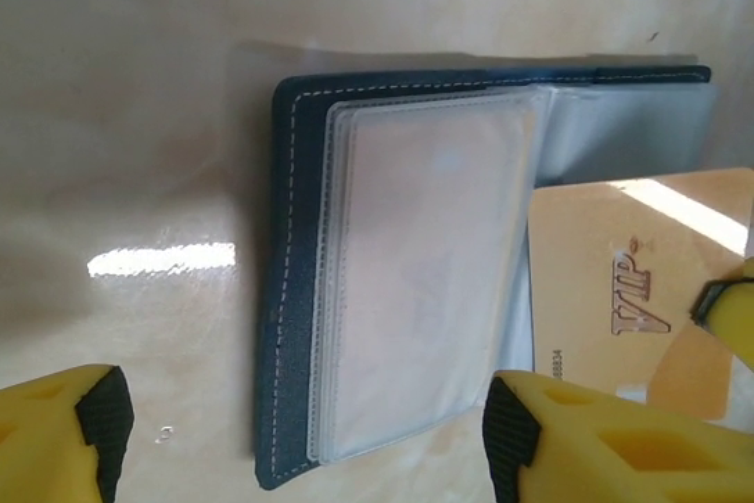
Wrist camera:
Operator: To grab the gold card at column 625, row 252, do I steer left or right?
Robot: right
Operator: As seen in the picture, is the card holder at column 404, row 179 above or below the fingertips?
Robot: above
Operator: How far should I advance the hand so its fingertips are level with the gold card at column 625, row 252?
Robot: 60 millimetres
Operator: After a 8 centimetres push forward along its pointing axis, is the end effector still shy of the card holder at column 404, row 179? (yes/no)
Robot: no
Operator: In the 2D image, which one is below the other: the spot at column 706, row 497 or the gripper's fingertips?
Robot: the spot at column 706, row 497
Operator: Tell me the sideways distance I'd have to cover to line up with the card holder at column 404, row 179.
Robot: right 22 millimetres
